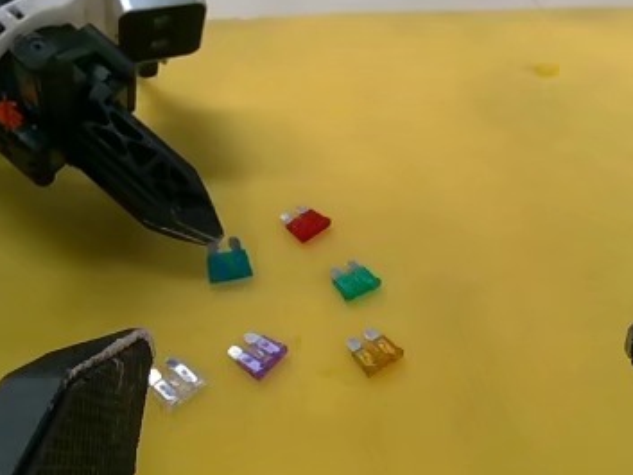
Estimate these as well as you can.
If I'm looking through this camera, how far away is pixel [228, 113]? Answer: 40.0 cm
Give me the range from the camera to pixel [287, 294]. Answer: 31.7 cm
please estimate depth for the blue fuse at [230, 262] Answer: 32.4 cm
